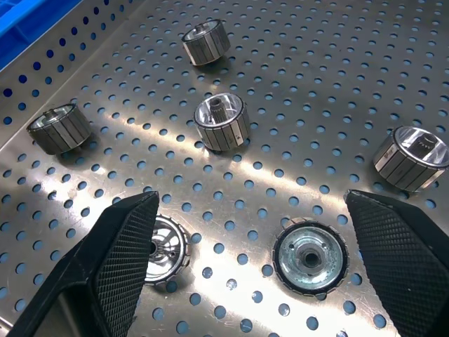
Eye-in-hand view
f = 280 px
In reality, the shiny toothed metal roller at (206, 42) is 38mm wide.
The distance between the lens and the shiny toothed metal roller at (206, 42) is 234mm.
